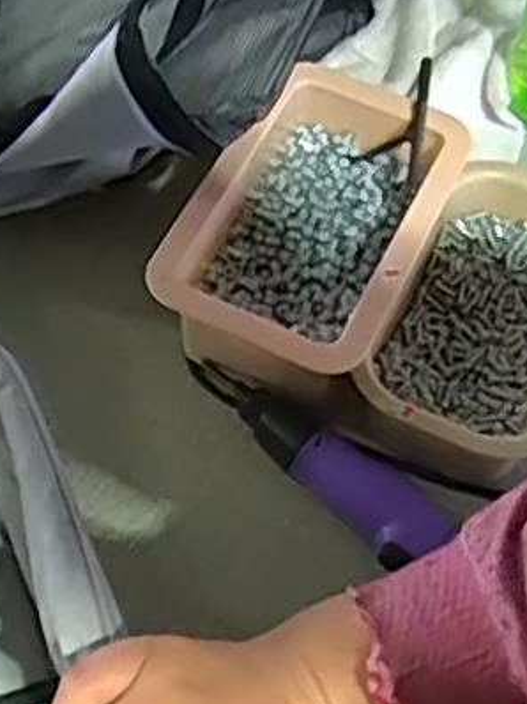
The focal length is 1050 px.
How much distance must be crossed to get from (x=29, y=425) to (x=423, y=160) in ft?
1.183

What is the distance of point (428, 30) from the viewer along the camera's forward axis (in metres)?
0.840

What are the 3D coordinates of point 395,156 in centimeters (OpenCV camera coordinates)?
(8.6, -12.7, 68.5)

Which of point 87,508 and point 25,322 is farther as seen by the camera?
point 25,322

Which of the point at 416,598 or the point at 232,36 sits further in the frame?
the point at 232,36

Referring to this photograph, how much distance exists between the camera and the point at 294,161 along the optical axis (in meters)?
0.695

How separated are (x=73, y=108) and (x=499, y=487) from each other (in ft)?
1.121

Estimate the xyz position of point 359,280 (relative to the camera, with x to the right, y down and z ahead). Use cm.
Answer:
(6.1, -4.5, 66.5)

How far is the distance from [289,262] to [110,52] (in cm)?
17.9

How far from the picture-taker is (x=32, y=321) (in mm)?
730

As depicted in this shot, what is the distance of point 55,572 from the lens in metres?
0.384

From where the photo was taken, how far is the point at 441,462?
2.122 ft

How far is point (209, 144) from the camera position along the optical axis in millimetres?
622

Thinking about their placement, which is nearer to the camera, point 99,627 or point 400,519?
point 99,627

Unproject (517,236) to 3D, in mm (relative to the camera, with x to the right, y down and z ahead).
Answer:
(167, -76, 691)

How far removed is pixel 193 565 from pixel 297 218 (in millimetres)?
234

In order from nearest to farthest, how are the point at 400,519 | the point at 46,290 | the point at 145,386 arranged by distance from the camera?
1. the point at 400,519
2. the point at 145,386
3. the point at 46,290

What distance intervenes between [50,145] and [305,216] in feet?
0.559

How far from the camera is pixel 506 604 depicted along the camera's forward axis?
36.0cm

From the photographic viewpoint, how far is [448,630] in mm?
373

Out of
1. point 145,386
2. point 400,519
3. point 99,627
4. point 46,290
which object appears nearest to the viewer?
point 99,627

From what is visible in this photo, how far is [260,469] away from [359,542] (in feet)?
0.249

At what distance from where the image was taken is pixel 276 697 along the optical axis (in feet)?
1.221
